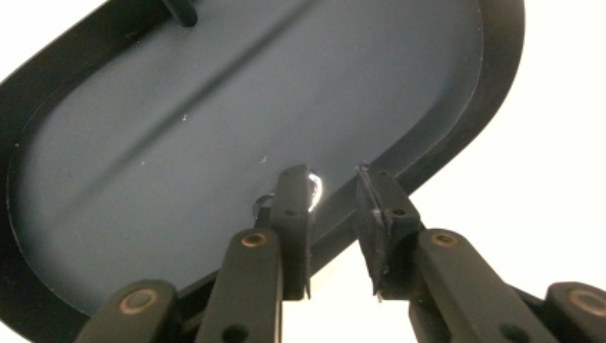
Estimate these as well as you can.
1. Can you tell me which is farther away, the spot at pixel <136, 312> or the spot at pixel <93, 105>?
spot at pixel <93, 105>
2. Tell me the distance from the camera to the spot at pixel <192, 43>. (in inches) Round it.
7
3. What's the depth of the spot at pixel <283, 165> in this frame in inches? Round it.
7
4. What's the distance from my viewpoint to the spot at pixel <146, 89> in inches? Round it.
6
5. What depth would a depth sensor at the camera report for the spot at pixel <145, 45> in inches? Round it.
6
6. How far is the spot at pixel <300, 50> from me, looking through this camera in inches? Round it.
7
7. What's the length of the vector from the spot at pixel <136, 312> to the spot at pixel <93, 105> in inches? Round it.
6
